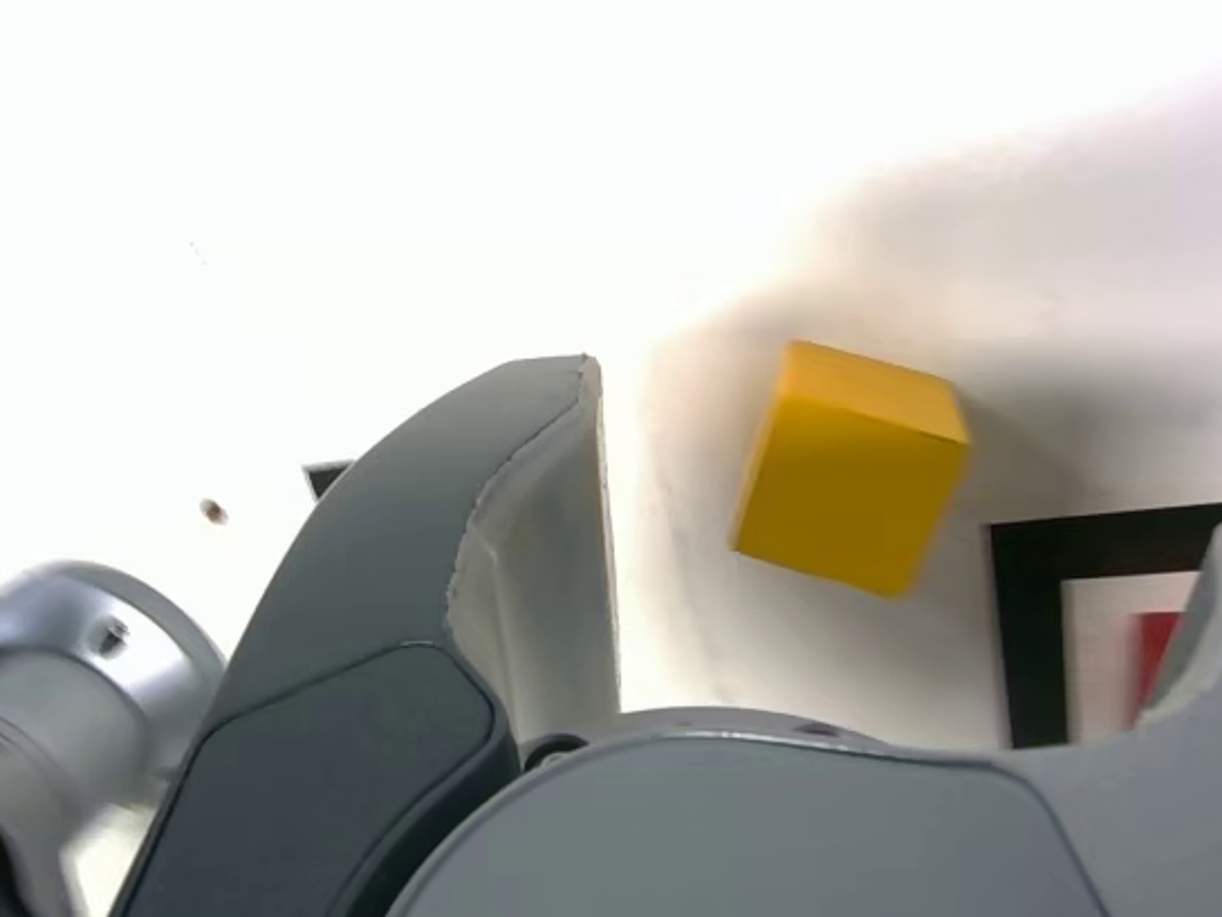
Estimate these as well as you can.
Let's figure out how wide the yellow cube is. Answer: It measures about 4.0 cm.
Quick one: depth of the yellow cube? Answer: That's 18.2 cm.
